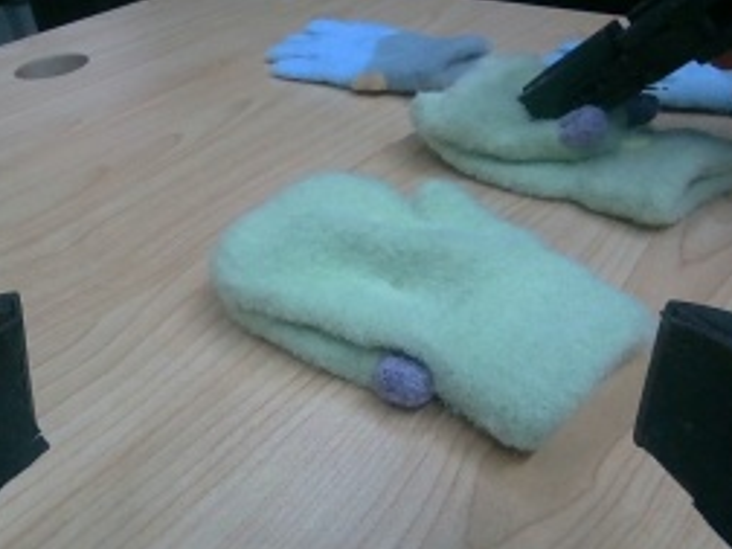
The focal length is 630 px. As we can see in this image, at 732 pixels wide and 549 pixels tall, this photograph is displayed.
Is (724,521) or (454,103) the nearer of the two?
(724,521)

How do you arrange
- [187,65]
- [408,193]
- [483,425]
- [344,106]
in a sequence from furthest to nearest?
[187,65]
[344,106]
[408,193]
[483,425]

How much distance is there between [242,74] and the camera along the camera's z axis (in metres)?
0.375

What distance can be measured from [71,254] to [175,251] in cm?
4.1

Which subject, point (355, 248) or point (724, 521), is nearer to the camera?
point (724, 521)

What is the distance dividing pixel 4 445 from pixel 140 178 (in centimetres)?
21.0

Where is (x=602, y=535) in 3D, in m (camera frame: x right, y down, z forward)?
(0.050, 0.056, 0.140)

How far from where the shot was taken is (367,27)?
392 millimetres

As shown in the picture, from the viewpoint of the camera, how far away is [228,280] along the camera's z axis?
0.180 metres

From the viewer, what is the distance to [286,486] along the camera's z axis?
0.483 ft

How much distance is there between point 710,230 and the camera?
0.764 feet

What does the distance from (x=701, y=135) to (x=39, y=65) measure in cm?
39.1

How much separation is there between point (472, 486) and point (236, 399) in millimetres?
65

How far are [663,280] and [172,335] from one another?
0.154 metres

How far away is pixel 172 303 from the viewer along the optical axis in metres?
0.202

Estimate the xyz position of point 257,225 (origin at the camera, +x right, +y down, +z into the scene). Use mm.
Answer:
(-34, -15, 191)

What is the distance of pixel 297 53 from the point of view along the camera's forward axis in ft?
1.234

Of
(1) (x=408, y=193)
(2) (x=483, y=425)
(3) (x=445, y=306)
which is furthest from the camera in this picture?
(1) (x=408, y=193)

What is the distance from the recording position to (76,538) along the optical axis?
0.134m

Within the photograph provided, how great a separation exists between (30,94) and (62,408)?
0.277 m

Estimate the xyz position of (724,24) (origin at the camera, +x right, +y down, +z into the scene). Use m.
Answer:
(0.100, -0.071, 0.197)

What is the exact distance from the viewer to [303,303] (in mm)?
173
